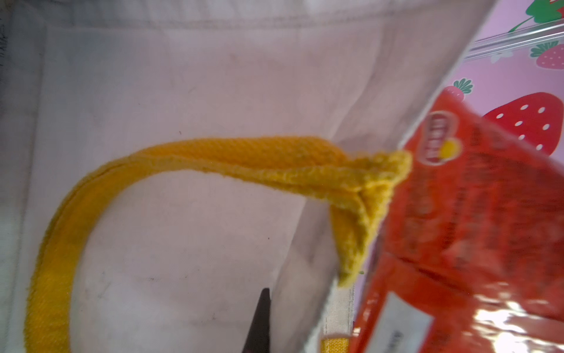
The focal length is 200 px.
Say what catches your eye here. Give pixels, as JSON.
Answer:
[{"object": "yellow strap", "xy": [213, 154]}]

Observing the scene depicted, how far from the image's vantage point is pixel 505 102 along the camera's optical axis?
0.575m

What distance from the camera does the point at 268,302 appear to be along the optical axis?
81 mm

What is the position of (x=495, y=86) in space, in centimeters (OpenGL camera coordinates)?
(66.3, 27.6, -58.9)

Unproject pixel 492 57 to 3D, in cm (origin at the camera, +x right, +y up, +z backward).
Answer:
(66.1, 36.1, -59.6)

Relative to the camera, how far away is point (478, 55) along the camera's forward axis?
0.611 m

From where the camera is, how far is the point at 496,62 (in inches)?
23.22

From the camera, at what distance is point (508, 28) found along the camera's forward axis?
55.1cm

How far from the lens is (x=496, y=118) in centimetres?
58.3

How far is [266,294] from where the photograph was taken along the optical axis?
0.284ft

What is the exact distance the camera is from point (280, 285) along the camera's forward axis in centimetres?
9.9
